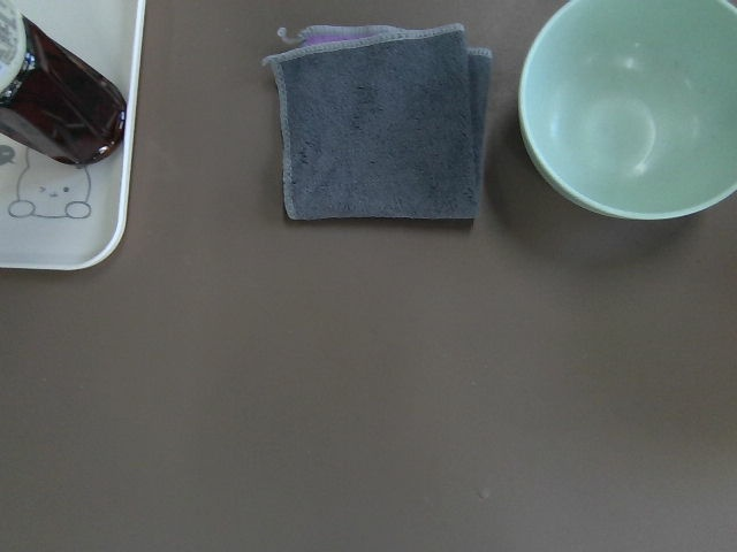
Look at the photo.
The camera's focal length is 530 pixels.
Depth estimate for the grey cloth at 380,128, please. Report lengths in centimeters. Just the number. 34.2
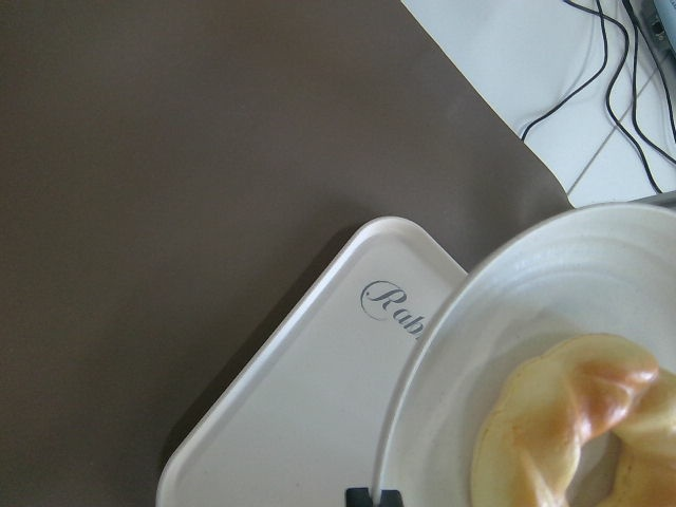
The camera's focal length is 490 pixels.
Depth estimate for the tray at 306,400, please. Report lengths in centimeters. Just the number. 30.0
